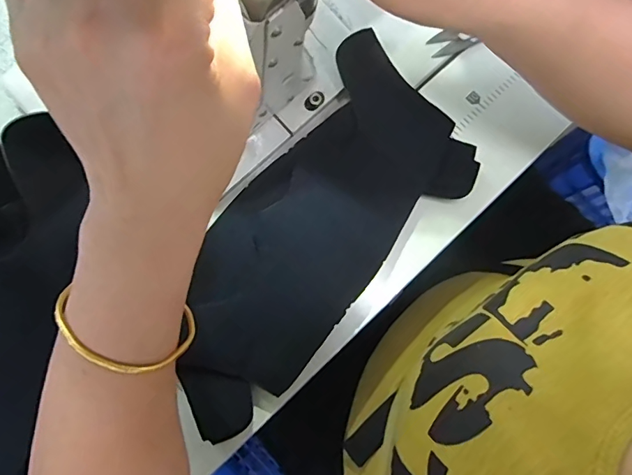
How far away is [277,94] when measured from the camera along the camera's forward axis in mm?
370

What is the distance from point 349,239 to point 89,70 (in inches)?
9.45

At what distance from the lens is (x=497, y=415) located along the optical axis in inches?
8.02

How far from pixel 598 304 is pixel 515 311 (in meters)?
0.039

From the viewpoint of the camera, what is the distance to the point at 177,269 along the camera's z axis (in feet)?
0.645

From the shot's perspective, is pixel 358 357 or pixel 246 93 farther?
pixel 358 357

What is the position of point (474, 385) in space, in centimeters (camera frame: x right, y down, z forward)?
(7.5, 7.0, 21.7)

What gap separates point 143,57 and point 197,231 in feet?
0.253

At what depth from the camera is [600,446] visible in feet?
0.608

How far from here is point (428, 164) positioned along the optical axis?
37.4cm

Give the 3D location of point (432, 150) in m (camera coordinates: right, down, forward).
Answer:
(0.095, -0.071, 0.375)

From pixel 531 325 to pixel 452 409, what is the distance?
0.209 feet

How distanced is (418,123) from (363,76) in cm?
5.8

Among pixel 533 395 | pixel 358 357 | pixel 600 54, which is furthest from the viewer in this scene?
pixel 358 357

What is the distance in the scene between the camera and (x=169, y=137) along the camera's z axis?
161mm

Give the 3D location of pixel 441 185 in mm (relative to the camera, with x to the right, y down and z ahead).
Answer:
(102, -42, 372)

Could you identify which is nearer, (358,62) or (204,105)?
(204,105)

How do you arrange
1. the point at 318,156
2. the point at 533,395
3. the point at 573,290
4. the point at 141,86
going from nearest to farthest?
the point at 141,86
the point at 533,395
the point at 573,290
the point at 318,156

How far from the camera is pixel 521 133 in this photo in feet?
1.315

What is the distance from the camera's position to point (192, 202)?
0.188 metres

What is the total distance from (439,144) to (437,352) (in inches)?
7.38

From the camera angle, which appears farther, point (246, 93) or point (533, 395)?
point (533, 395)

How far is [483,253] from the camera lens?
18.55 inches
